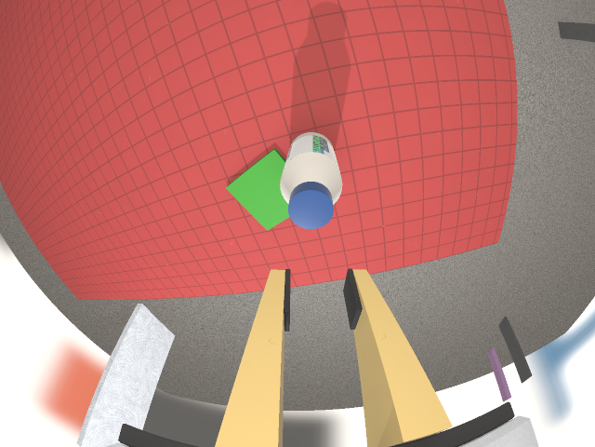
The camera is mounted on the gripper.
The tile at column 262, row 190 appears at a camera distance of 27.6 cm.
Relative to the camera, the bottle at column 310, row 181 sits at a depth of 16.1 cm.
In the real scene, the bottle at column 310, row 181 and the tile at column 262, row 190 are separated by 12.6 cm, point to point.
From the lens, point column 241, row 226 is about 31.6 cm away.
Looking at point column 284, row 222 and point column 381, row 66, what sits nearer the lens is point column 381, row 66.
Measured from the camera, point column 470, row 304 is 146.1 cm away.
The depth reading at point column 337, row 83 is 20.9 cm.
